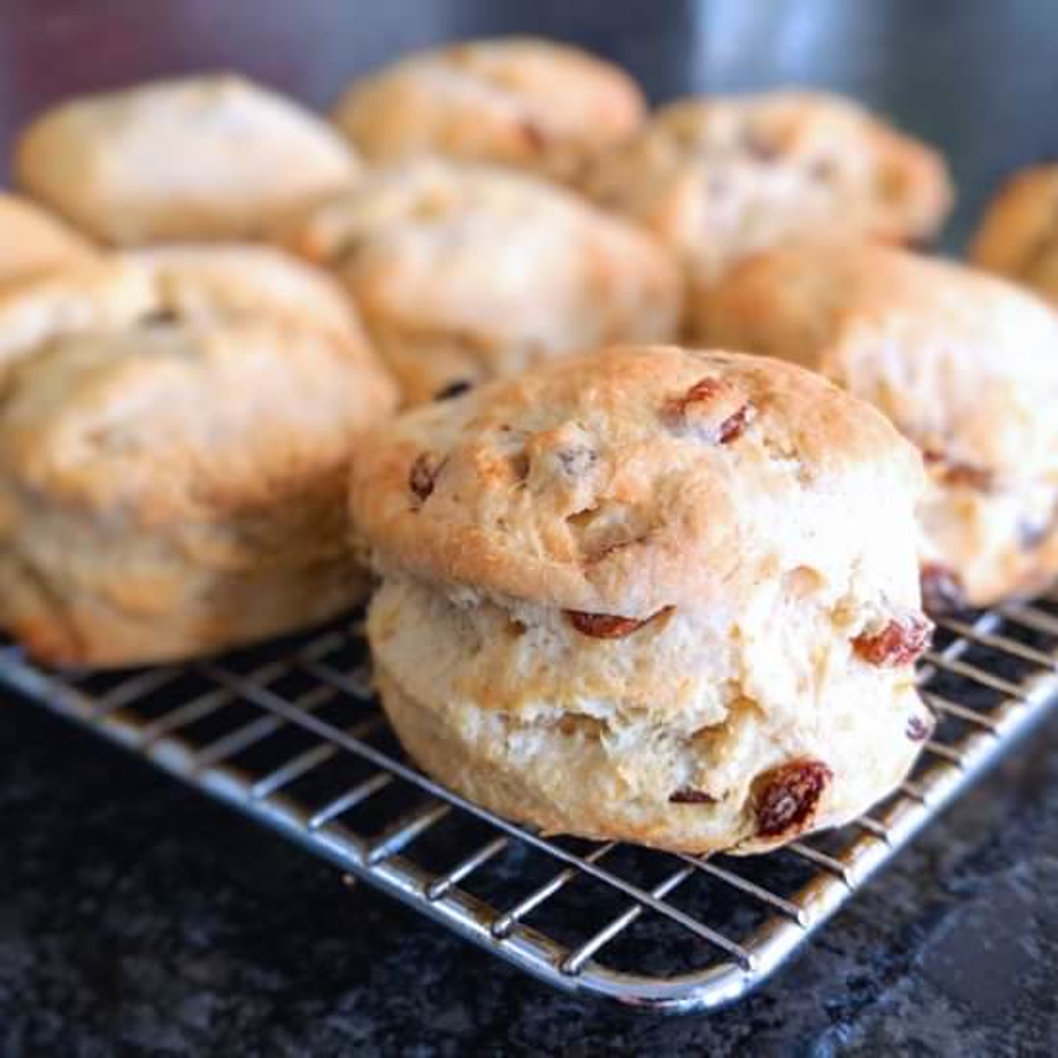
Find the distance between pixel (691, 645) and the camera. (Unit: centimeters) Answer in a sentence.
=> The range from the camera to pixel (691, 645) is 25.8cm.
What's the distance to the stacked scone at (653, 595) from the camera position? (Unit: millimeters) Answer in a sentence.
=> The stacked scone at (653, 595) is at a depth of 255mm.
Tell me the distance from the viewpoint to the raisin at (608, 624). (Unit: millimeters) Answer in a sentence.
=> The distance between the lens and the raisin at (608, 624) is 257mm.
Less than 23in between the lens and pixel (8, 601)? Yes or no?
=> yes
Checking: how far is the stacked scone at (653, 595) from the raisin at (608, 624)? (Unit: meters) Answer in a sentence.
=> The direct distance between the stacked scone at (653, 595) and the raisin at (608, 624) works out to 0.006m.
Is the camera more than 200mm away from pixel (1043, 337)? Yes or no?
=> yes
